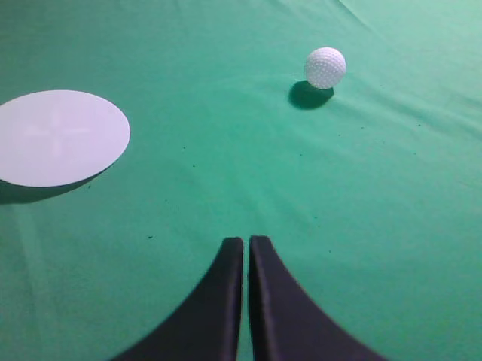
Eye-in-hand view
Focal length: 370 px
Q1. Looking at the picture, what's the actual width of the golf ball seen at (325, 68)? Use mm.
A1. 38

